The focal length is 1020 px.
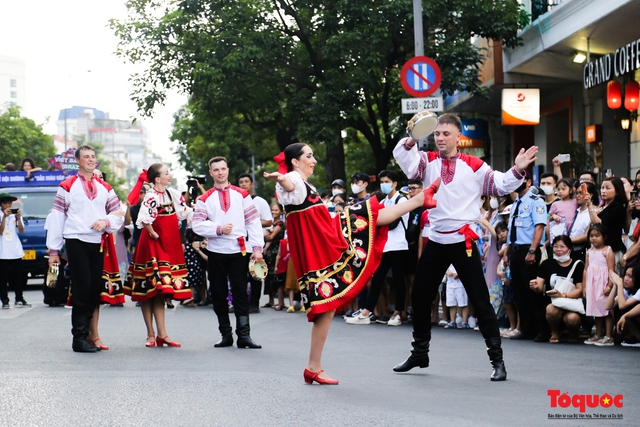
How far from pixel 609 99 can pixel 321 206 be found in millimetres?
11856

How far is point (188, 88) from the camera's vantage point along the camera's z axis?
26156 mm

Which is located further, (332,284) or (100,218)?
(100,218)

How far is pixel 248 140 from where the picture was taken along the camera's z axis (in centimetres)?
3384

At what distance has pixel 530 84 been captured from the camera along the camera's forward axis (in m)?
24.8

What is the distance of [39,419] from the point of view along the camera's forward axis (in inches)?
262

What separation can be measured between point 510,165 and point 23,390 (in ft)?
78.4

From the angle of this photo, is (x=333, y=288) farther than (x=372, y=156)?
No

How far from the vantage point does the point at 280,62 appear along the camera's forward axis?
82.0ft

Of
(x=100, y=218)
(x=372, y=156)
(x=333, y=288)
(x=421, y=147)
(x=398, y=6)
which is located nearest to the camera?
(x=333, y=288)

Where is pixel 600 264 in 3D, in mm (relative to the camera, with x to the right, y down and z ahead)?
(3075, 559, 11195)

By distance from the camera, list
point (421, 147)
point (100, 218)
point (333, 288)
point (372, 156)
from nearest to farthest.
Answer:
point (333, 288), point (100, 218), point (421, 147), point (372, 156)

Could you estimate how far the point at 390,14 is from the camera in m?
22.2

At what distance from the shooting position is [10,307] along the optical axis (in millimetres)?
16984

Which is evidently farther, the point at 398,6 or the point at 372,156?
the point at 372,156

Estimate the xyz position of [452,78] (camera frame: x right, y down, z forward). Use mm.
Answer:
(2966, -3022, 22859)

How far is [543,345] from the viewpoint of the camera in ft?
36.4

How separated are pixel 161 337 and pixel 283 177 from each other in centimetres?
386

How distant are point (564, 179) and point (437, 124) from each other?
177 inches

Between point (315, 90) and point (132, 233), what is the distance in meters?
8.71

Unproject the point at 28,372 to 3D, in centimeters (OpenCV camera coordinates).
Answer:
(-250, 137, 877)

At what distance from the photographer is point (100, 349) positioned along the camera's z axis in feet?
34.8

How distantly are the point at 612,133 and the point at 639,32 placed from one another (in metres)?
3.86
